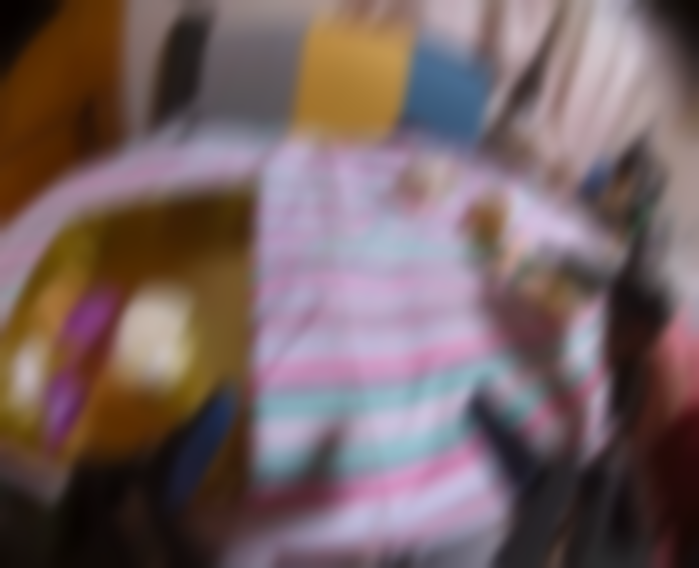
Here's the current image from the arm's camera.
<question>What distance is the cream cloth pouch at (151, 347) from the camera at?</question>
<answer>13.6 cm</answer>
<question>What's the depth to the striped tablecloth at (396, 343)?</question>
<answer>22.7 cm</answer>
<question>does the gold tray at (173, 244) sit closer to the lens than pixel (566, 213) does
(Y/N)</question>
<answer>Y</answer>
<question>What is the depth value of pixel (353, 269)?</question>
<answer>26.2 cm</answer>
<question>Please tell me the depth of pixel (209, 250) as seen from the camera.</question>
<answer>26.5 cm</answer>
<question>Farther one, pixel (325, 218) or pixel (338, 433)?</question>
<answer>pixel (325, 218)</answer>
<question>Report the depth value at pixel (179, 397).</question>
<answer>16.2 cm</answer>
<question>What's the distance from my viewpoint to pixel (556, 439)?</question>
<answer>18.0 cm</answer>
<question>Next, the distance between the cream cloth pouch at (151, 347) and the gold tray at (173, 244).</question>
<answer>17.0 cm</answer>
